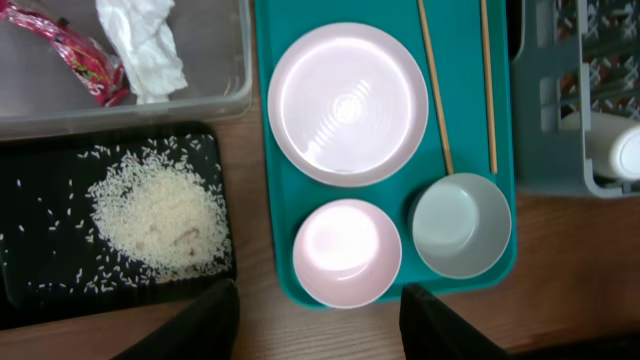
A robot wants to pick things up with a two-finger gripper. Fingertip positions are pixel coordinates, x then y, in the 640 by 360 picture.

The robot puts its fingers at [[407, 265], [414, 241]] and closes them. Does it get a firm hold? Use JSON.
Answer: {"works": false, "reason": "off_balance"}

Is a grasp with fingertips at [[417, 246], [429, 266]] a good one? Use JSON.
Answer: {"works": false, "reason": "too_narrow"}

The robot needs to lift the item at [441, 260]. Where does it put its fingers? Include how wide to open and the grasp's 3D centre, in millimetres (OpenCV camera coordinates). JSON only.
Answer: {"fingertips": [[465, 197], [472, 170]], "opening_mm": 34, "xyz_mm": [181, 3, 396]}

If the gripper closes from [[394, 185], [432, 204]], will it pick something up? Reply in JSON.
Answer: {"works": true}

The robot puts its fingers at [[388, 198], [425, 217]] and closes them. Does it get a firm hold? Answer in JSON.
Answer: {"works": true}

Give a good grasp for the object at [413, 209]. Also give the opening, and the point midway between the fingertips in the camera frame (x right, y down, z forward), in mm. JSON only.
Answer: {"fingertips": [[399, 193], [423, 203]], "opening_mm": 34, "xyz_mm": [109, 21, 391]}

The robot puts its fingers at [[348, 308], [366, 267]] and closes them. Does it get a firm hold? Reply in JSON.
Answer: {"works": false, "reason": "slips"}

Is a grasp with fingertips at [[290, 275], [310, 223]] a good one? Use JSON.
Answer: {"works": false, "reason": "finger_hits_object"}

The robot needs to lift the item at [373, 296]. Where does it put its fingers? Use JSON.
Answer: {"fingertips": [[337, 256], [403, 244]]}

